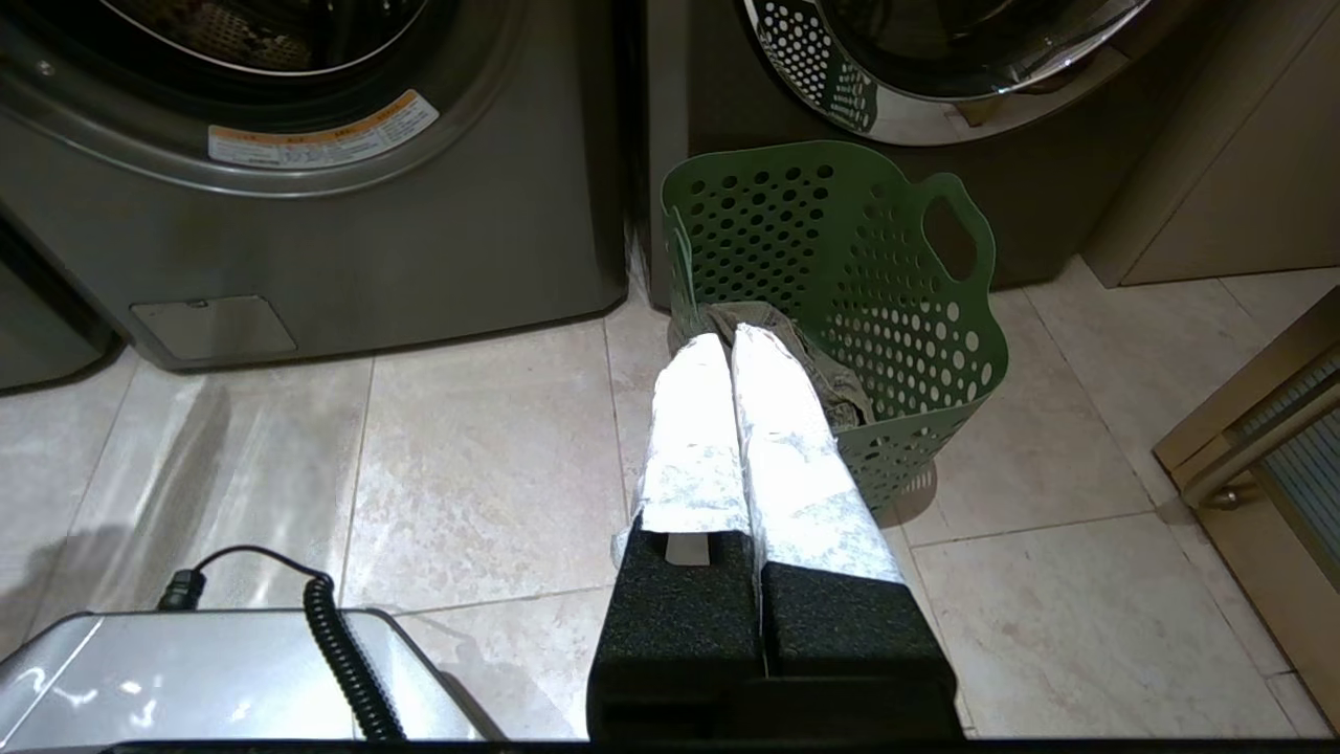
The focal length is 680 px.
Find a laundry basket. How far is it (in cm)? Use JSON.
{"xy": [793, 218], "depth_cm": 87.2}
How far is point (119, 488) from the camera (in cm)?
87.6
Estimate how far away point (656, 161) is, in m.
0.832
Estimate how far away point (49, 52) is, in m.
0.635
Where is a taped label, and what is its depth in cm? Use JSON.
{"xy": [332, 148], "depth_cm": 75.2}
